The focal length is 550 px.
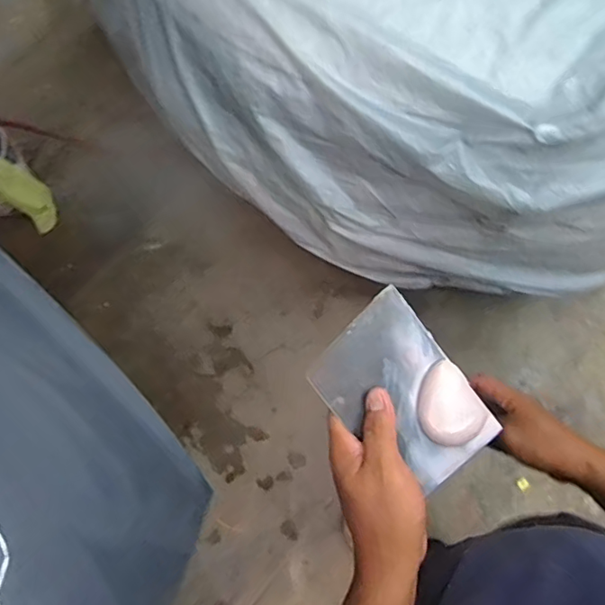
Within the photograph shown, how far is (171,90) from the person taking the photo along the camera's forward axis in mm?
1307

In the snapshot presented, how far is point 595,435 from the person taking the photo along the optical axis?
5.040 feet

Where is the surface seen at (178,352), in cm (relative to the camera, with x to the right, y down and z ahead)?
(-38.2, 15.4, 168.3)

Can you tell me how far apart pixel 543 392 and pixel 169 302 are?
1.166 meters

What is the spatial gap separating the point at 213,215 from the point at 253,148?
0.628 meters

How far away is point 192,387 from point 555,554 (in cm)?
133.9

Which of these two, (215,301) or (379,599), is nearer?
(379,599)

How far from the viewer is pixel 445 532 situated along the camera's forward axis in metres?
1.491

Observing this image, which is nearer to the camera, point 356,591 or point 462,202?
point 356,591

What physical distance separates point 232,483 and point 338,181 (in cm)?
89.1

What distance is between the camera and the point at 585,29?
0.911 meters

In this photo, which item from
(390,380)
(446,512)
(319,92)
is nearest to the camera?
(390,380)

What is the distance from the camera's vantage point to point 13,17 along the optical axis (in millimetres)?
2073

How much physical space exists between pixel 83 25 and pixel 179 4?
1.246 m

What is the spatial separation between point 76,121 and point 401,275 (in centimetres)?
142.3

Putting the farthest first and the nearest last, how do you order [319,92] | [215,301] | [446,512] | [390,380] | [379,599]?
1. [215,301]
2. [446,512]
3. [319,92]
4. [390,380]
5. [379,599]

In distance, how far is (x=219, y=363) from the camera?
1671 mm

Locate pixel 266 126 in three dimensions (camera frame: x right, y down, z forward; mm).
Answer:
(-75, -369, 1144)

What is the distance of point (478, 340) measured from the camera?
1.632m

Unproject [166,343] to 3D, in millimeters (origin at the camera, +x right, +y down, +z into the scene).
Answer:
(-423, 127, 1695)

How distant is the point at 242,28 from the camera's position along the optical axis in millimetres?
1071

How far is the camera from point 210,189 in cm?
187.9

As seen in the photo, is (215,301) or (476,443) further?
(215,301)
